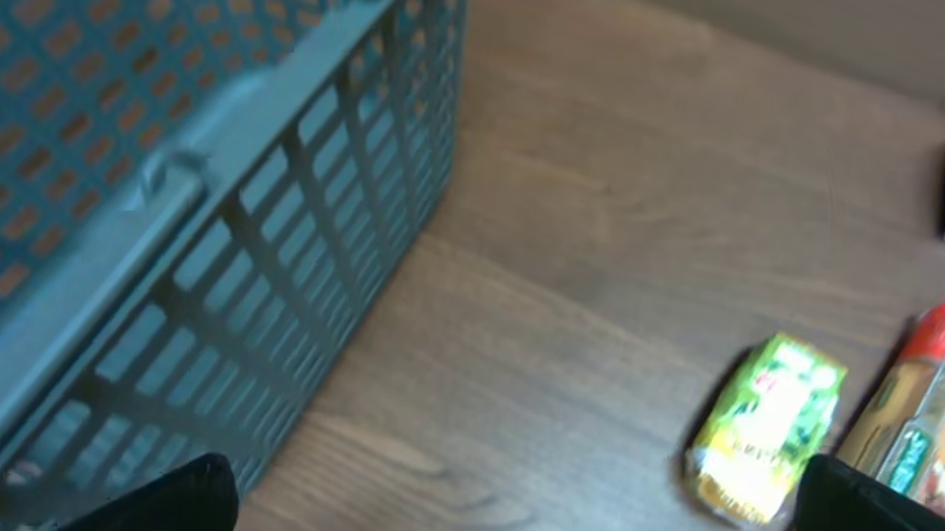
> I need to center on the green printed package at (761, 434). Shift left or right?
In the photo, the green printed package at (761, 434) is found to the right of the gripper.
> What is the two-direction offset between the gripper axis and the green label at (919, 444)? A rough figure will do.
The alignment correction needed for the green label at (919, 444) in the gripper's own frame is 0.28m right and 0.17m down.
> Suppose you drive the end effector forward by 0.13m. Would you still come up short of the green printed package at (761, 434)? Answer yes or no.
Yes.
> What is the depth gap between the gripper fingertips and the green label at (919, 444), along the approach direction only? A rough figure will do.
The approach-axis offset between the TCP and the green label at (919, 444) is 0.21m.
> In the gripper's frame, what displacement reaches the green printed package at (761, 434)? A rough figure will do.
The TCP reaches the green printed package at (761, 434) after a tool-frame translation of 0.18m right, 0.18m down and 0.22m forward.
